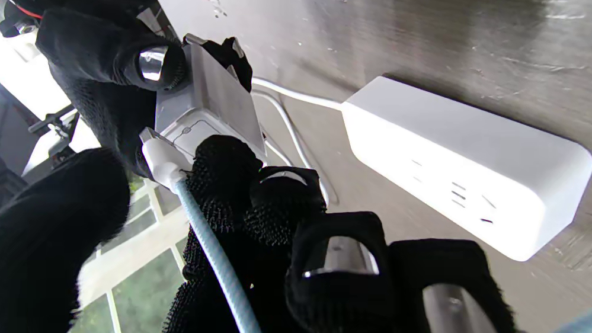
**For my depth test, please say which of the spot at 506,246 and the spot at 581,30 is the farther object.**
It would be the spot at 506,246.

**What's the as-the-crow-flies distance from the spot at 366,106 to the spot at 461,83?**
Around 4.7 cm.

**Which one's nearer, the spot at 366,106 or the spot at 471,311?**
The spot at 471,311 is nearer the lens.

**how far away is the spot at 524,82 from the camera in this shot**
The camera is 12.6 cm from the spot at 524,82.

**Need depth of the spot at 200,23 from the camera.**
52.1 cm.

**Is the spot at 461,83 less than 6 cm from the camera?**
No.

